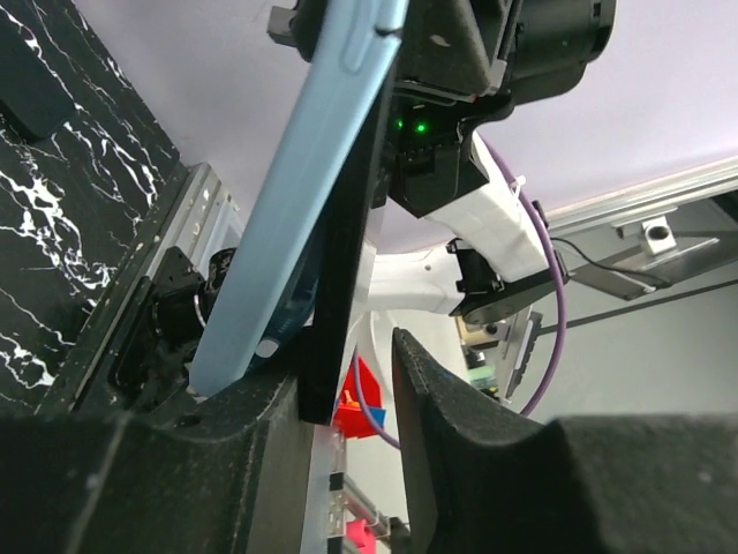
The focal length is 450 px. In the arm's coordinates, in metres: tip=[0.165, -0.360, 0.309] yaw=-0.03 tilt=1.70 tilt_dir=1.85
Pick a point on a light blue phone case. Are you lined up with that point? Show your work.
Light blue phone case: at (358, 49)
Spot straight below the gripper: left of the picture
Gap right in the picture ≈ -0.080 m, after correcting for the viewing angle (in raw pixels, the point is right of the landing spot)
Gap up in the picture ≈ -0.036 m
Picture right, in the arm's axes = (cos(yaw), sin(yaw)) = (cos(-0.03), sin(-0.03)) = (1.000, -0.030)
Picture up, in the arm's axes = (-sin(yaw), cos(yaw)) = (0.030, 1.000)
Move = gap right × picture right + gap up × picture up = -0.080 × (1.000, -0.030) + (-0.036) × (0.030, 1.000) = (-0.081, -0.034) m
New position = tip + move = (0.165, -0.360) + (-0.081, -0.034) = (0.084, -0.394) m
Distance to move = √((-0.081)² + (-0.034)²) = 0.088 m
Lined up (within 0.02 m)? 0.088 ≥ 0.02, so no
